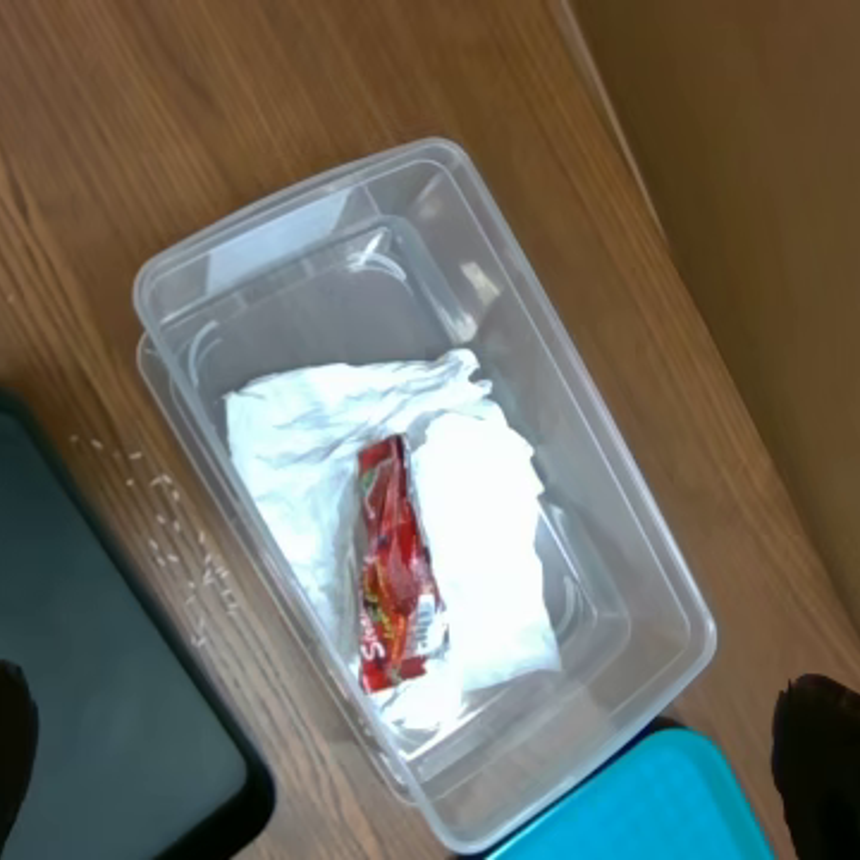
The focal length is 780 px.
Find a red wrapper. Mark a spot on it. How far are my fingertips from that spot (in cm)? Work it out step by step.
Where the fingertips would meet: pixel (401, 707), depth: about 9.5 cm
Red wrapper: pixel (402, 631), depth: about 41.0 cm
Forward = object depth - fingertip depth = 41.0 - 9.5 = 31.5 cm
Right of the fingertips: about -0.3 cm
Down from the fingertips: about 7.1 cm
Total distance = sqrt(forward^2 + right^2 + down^2) = sqrt(31.5^2 + (-0.3)^2 + 7.1^2) = 32.3 cm
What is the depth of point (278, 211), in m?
0.367
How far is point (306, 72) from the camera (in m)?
0.482
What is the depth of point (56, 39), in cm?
43.7
